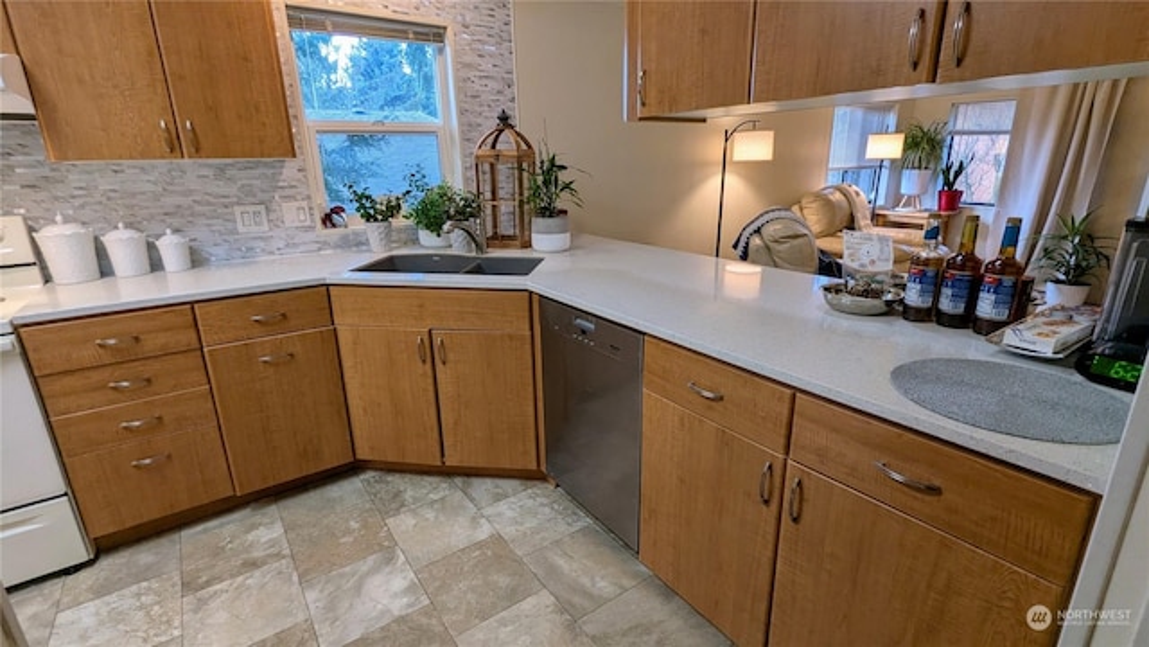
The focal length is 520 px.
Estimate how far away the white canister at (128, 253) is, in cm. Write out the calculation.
Edge pixels: (123, 222), (123, 277)
Real size ≈ 21.9 cm
Apparent size = 277 − 222 = 55 px
Distance from the camera = focal length × real size ÷ apparent size = 520 × 21.9 ÷ 55 = 207.1 cm
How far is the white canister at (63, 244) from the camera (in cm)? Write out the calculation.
Edge pixels: (60, 212), (60, 284)
Real size ≈ 27.0 cm
Apparent size = 284 − 212 = 72 px
Distance from the camera = focal length × real size ÷ apparent size = 520 × 27.0 ÷ 72 = 195.0 cm
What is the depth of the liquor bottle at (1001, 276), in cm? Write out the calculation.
Edge pixels: (1013, 217), (991, 334)
Real size ≈ 28.6 cm
Apparent size = √((1013 − 991)² + (334 − 217)²) = 119 px
Distance from the camera = focal length × real size ÷ apparent size = 520 × 28.6 ÷ 119 = 125.0 cm
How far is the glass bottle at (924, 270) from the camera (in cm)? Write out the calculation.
Edge pixels: (937, 219), (914, 321)
Real size ≈ 27.9 cm
Apparent size = √((937 − 914)² + (321 − 219)²) = 105 px
Distance from the camera = focal length × real size ÷ apparent size = 520 × 27.9 ÷ 105 = 138.2 cm
